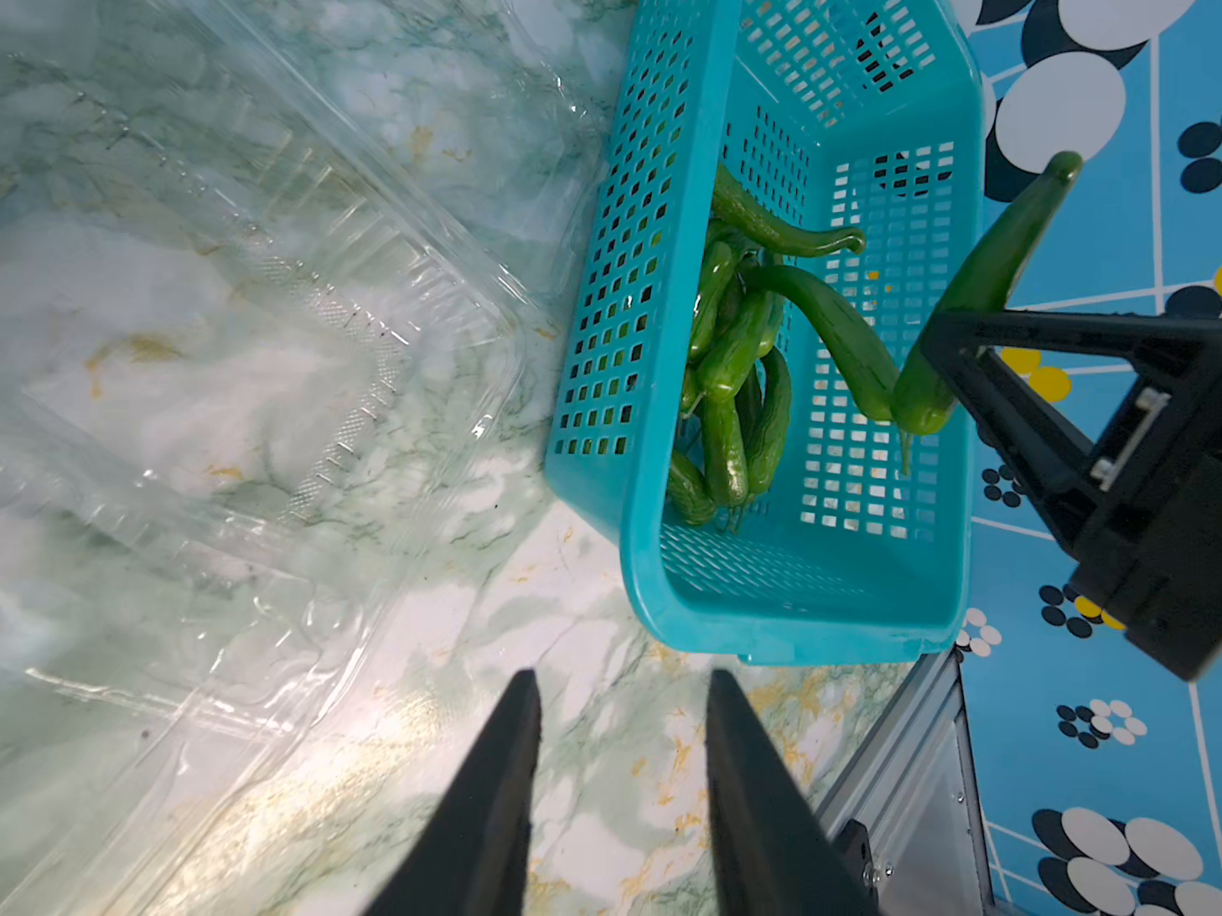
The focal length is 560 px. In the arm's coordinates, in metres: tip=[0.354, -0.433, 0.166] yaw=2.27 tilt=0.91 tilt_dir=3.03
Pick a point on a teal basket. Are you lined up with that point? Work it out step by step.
Teal basket: at (616, 302)
Where the gripper would land if lowered vertically: (338, 571)
Error right in the picture ≈ 0.083 m
Error up in the picture ≈ 0.094 m
Picture right, in the arm's axes = (cos(yaw), sin(yaw)) = (cos(2.27), sin(2.27)) = (-0.644, 0.765)
Picture up, in the arm's axes = (-sin(yaw), cos(yaw)) = (-0.765, -0.644)
Move = error right * picture right + error up * picture up = 0.083 * (-0.644, 0.765) + 0.094 * (-0.765, -0.644) = (-0.125, 0.003) m
New position = tip + move = (0.354, -0.433) + (-0.125, 0.003) = (0.229, -0.430) m
Length of the move = sqrt((-0.125)^2 + 0.003^2) = 0.125 m
Lined up (within 0.02 m)? 0.125 >= 0.02, so no
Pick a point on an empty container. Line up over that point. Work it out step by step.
Empty container: at (197, 327)
Where the gripper would land if lowered vertically: (338, 571)
Error right in the picture ≈ -0.045 m
Error up in the picture ≈ 0.076 m
Picture right, in the arm's axes = (cos(yaw), sin(yaw)) = (cos(2.27), sin(2.27)) = (-0.644, 0.765)
Picture up, in the arm's axes = (-sin(yaw), cos(yaw)) = (-0.765, -0.644)
Move = error right * picture right + error up * picture up = -0.045 * (-0.644, 0.765) + 0.076 * (-0.765, -0.644) = (-0.029, -0.083) m
New position = tip + move = (0.354, -0.433) + (-0.029, -0.083) = (0.325, -0.516) m
Length of the move = sqrt((-0.029)^2 + (-0.083)^2) = 0.088 m
Lined up before moving (within 0.02 m)? 0.088 >= 0.02, so no
